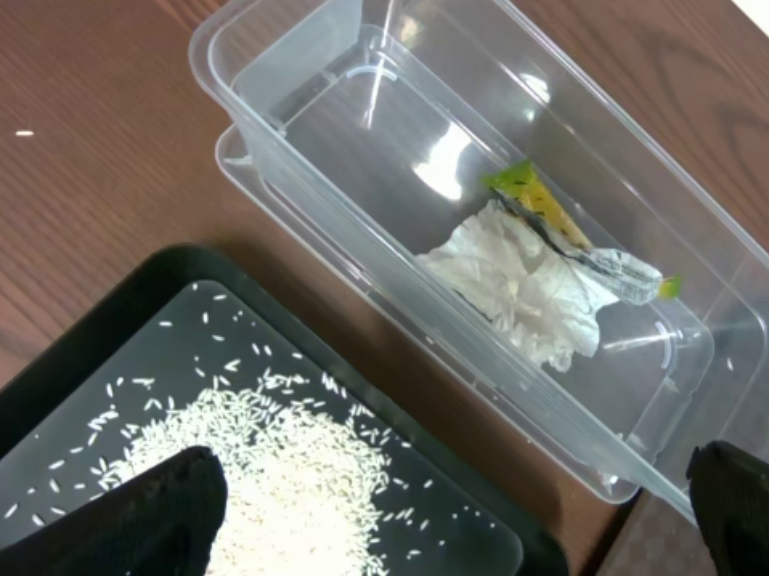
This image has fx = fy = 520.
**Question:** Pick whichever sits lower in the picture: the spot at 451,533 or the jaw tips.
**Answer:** the spot at 451,533

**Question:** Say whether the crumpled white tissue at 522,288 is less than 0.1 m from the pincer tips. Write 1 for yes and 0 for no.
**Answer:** 0

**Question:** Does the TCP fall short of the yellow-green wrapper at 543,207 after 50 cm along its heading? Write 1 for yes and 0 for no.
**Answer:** 0

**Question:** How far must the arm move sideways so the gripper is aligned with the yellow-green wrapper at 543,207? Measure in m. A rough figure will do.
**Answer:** right by 0.05 m

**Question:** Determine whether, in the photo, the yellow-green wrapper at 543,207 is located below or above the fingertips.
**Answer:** above

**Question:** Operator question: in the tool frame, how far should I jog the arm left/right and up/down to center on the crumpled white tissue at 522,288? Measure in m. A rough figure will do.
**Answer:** right by 0.04 m; down by 0.06 m

